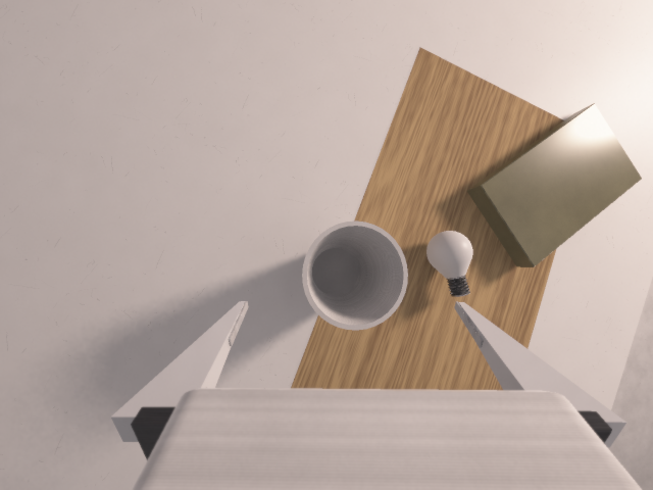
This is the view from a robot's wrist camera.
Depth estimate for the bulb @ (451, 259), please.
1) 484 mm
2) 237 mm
2

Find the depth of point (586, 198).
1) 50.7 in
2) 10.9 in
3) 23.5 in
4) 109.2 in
2

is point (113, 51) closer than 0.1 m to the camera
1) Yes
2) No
2

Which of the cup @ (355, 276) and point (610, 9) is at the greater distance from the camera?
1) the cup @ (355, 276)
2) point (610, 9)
2

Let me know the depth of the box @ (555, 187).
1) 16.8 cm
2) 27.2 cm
2

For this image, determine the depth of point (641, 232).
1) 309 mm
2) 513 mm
1

